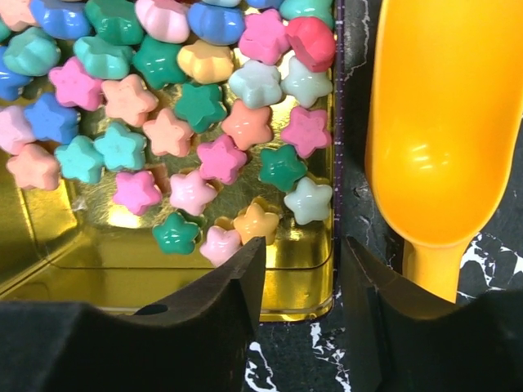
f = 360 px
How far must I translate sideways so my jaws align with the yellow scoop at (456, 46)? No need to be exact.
right by 58 mm
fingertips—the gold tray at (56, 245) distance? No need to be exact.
147 mm
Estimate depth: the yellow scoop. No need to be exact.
130 mm
